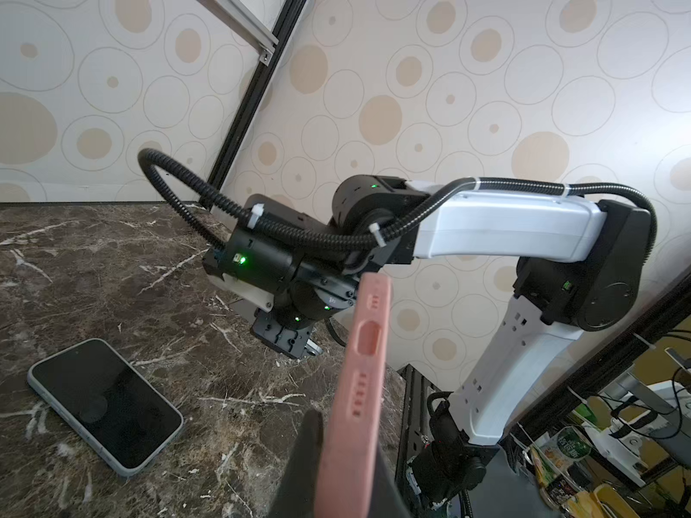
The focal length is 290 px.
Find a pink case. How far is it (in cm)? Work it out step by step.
Pixel: (351, 437)
Edge pixels: (335, 394), (380, 399)
Size in pixels = √((380 − 335)² + (399 − 394)²) = 45 px
Physical size ≈ 1.0 cm
Distance from the camera = focal length × physical size / size in pixels = 290 × 1.0 / 45 = 6.4 cm
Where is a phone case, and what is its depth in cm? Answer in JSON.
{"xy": [123, 470], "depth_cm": 27.5}
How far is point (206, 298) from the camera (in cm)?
52.8
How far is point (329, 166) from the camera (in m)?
0.757
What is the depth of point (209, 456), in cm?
33.3
